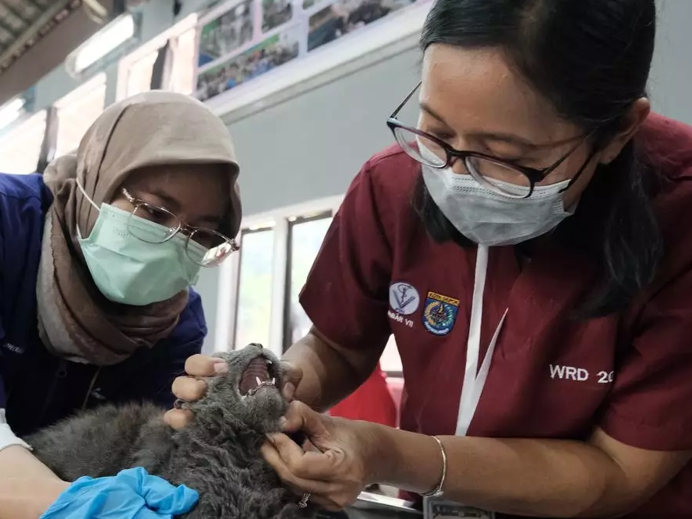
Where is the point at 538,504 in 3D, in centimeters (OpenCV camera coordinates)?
(30, 39, 111)

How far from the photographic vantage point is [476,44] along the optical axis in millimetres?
981

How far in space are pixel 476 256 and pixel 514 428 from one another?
0.32m

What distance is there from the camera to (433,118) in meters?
1.04

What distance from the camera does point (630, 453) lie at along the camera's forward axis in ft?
3.77

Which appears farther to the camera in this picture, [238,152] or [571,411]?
[238,152]

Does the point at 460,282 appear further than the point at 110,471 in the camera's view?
Yes

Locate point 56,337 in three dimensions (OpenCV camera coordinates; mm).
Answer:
(-552, 150, 1207)

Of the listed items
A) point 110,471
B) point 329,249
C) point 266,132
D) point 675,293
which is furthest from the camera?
point 266,132

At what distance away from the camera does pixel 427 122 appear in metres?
1.06

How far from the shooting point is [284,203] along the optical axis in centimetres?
405

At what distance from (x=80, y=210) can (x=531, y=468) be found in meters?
0.93

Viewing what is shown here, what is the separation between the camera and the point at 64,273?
47.3 inches

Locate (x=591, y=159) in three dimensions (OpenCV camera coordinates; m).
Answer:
(0.38, -0.16, 1.10)

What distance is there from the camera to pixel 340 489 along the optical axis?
884mm

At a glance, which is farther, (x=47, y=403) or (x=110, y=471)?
(x=47, y=403)

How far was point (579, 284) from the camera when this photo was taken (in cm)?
120

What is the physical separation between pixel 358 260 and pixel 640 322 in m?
0.54

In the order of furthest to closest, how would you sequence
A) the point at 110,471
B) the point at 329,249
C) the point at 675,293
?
the point at 329,249, the point at 675,293, the point at 110,471

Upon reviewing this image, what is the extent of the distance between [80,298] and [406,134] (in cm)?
66

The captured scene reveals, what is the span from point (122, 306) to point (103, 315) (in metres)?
0.09

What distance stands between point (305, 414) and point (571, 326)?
1.73ft

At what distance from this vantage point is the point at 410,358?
4.51 feet
